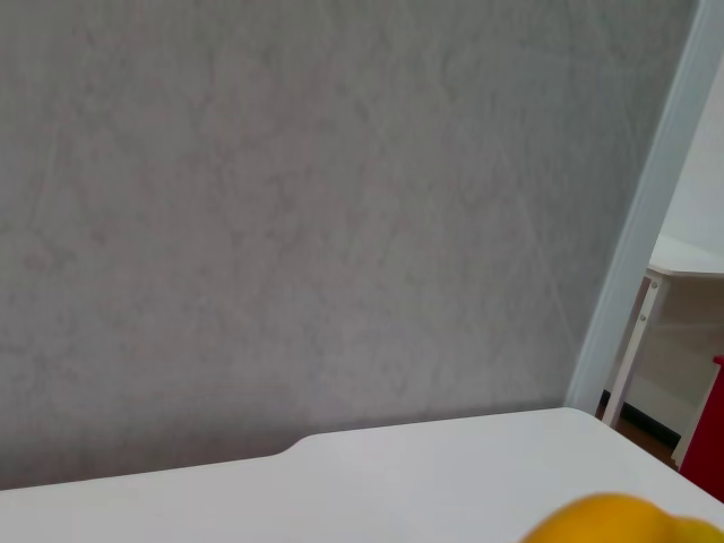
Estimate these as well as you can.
What's nearer the camera in this picture, the surface at (442, 227) or the surface at (710, 187)? surface at (442, 227)
So how far away from us is the surface at (173, 198) in this picture? Measure in centimeters. 52
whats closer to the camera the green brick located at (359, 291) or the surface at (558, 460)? can't see any green brick
Quick one: depth of the white side table located at (684, 266)? Measure in centimeters. 178
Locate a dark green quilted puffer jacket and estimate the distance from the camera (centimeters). no dark green quilted puffer jacket visible
